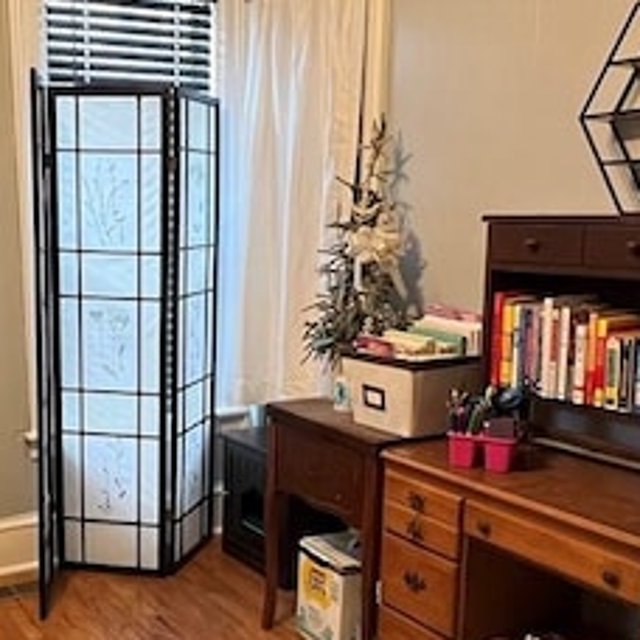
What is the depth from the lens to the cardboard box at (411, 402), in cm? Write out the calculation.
Opposite edges: (341, 379), (480, 380)
Physical size parallel to the image plane: about 38.0 cm
Apparent size = sqrt((480 - 341)^2 + (380 - 379)^2) = 139 px
Focal length: about 910 px
Depth = focal length * physical size / apparent size = 910 * 38.0 / 139 = 248.8 cm
